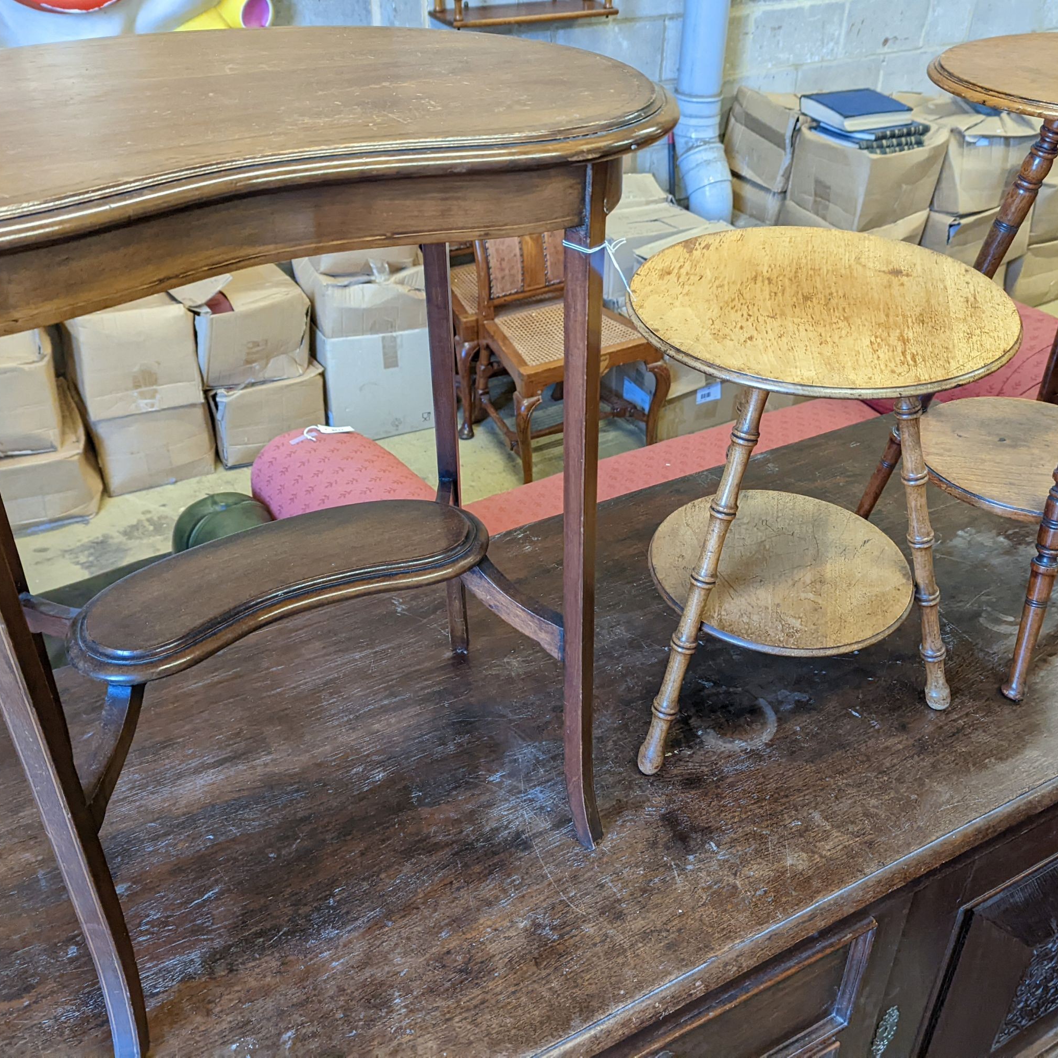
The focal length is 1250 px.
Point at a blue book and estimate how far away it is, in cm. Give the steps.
Position in the image: (856, 110)
Edges: (798, 105), (911, 113)
Apparent span = sqrt((911 - 798)**2 + (113 - 105)**2) = 113 px
Actual span ~ 30.5 cm
Distance = focal length * actual span / apparent span = 1250 * 30.5 / 113 = 337.4 cm
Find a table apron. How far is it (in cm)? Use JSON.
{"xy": [225, 248], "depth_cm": 88.8}
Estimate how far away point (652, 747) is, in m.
1.280
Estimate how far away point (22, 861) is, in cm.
116.6
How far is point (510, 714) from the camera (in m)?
1.350
